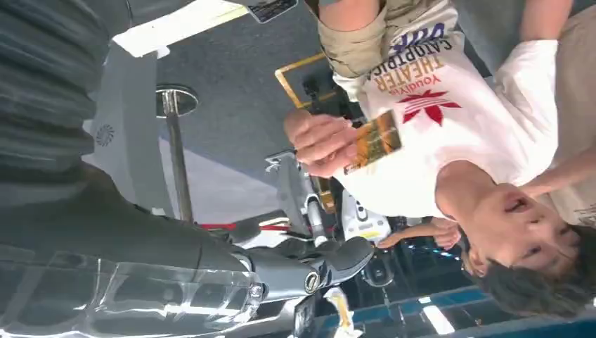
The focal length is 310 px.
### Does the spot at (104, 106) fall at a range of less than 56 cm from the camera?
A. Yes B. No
B

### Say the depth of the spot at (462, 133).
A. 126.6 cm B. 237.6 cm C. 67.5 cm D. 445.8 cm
C

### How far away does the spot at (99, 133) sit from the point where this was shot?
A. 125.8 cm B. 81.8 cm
A

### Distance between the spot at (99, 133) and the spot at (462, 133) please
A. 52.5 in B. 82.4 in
A

